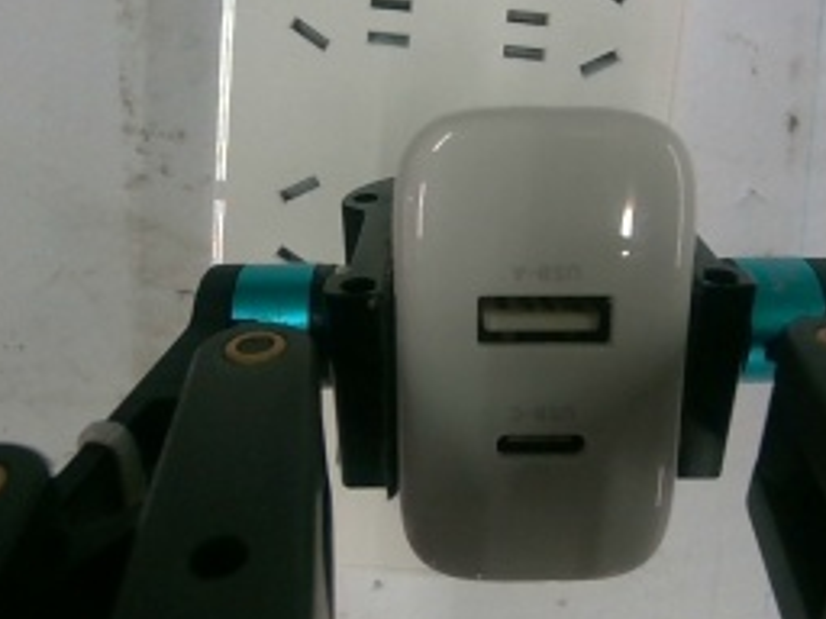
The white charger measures 3.2 centimetres across.
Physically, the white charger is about 5.6 centimetres in length.
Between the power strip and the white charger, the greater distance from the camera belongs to the power strip.
